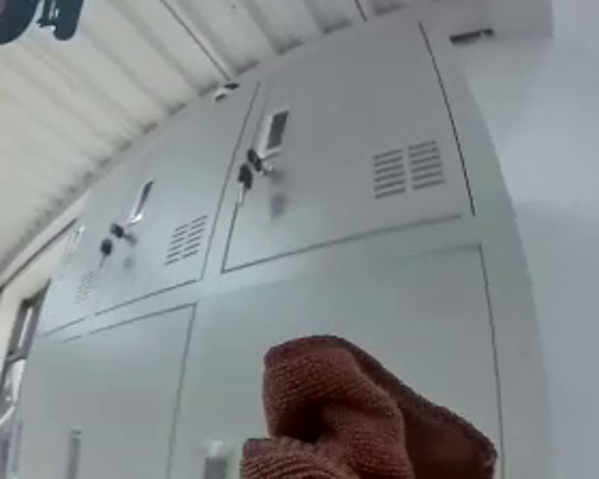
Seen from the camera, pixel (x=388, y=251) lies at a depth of 9.9 inches.
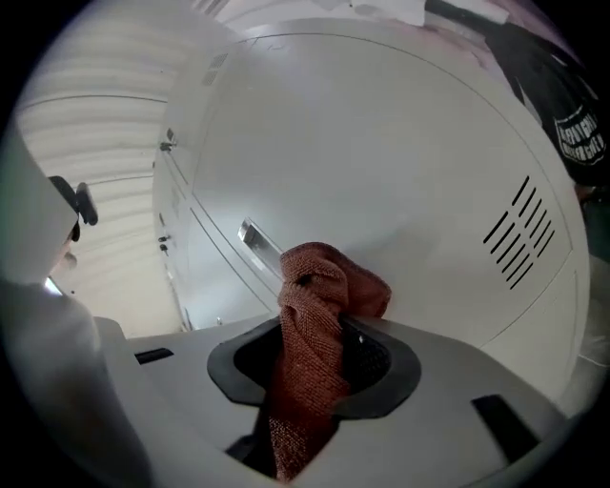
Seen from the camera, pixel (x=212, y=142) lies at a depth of 5.7 inches.
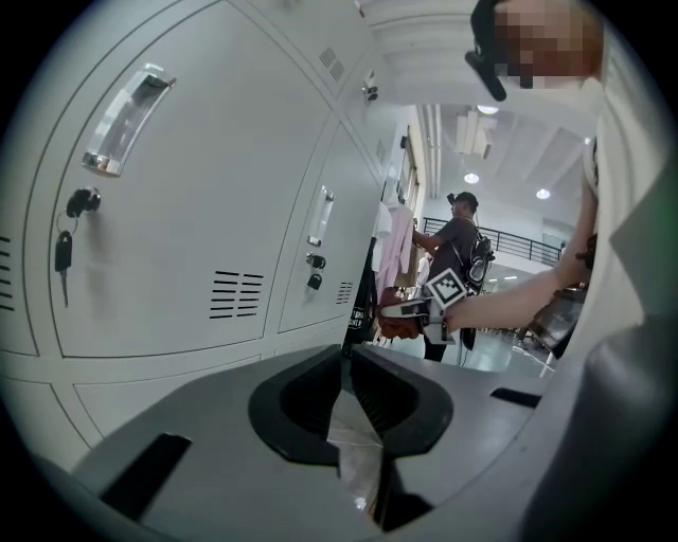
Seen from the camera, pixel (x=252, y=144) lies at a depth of 5.6 inches.
